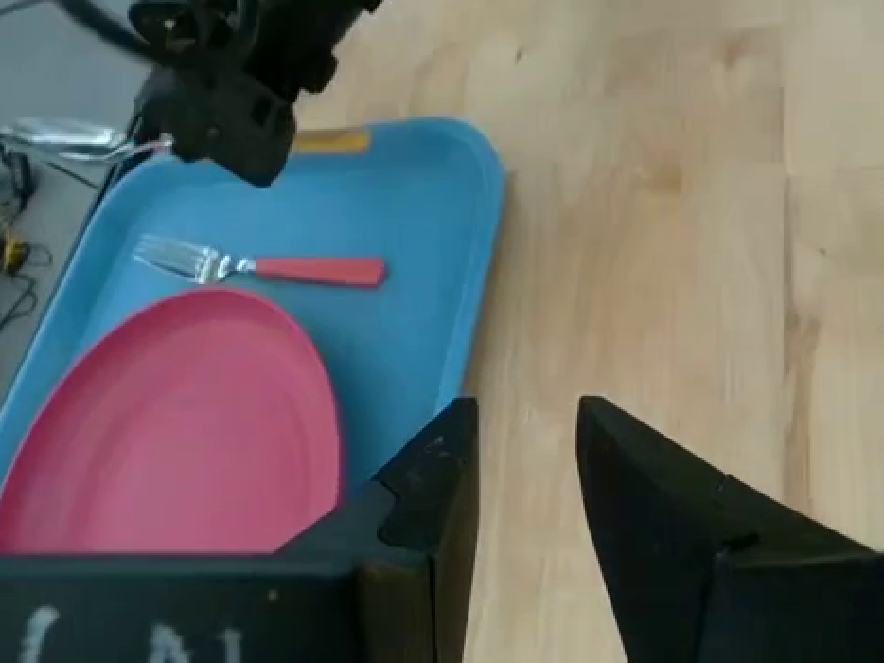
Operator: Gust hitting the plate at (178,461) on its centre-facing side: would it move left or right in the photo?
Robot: left
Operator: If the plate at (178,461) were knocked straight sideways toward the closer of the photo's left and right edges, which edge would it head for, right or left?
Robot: left
